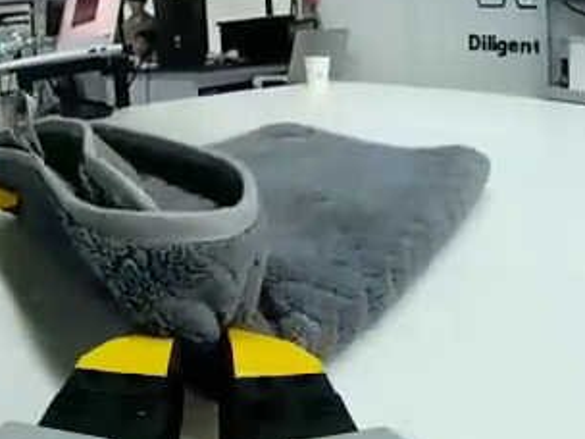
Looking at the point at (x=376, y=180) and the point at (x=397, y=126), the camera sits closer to the point at (x=376, y=180).
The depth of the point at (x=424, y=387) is 13.0 cm.
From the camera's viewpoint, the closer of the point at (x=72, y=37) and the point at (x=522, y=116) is the point at (x=522, y=116).
